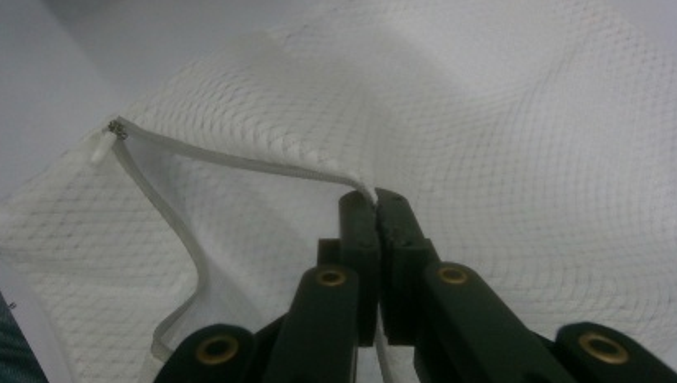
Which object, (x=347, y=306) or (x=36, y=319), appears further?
(x=36, y=319)

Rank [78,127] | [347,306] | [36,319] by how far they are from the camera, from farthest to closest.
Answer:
[78,127]
[36,319]
[347,306]

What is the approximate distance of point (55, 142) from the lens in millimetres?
201

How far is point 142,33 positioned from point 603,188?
294 mm

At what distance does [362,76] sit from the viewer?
0.22 metres

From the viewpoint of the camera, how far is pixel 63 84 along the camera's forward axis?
21.2cm

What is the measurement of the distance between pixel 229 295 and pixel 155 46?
0.529 feet

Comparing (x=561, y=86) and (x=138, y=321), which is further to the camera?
(x=561, y=86)

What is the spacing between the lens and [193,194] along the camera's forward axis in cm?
19.0

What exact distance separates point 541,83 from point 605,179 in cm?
7.0

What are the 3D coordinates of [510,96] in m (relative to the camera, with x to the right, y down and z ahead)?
(0.106, -0.059, 0.221)

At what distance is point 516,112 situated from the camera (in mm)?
218

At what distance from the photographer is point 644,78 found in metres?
0.23

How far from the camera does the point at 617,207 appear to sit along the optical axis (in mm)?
199

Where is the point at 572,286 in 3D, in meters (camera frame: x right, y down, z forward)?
(0.118, 0.048, 0.180)

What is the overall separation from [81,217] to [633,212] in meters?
0.29

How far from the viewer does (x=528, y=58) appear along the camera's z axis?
0.23m
